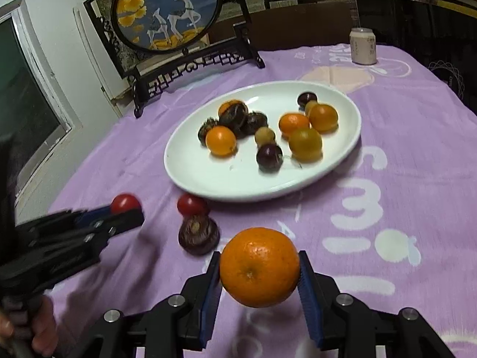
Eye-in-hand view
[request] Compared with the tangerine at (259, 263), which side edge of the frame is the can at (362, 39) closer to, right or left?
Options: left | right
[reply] right
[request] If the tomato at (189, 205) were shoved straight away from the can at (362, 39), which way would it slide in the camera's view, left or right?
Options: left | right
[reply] left
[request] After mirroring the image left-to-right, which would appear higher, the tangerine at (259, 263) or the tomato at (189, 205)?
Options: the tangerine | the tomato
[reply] the tomato
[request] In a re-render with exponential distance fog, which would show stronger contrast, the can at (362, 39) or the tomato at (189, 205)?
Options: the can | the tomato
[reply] the tomato
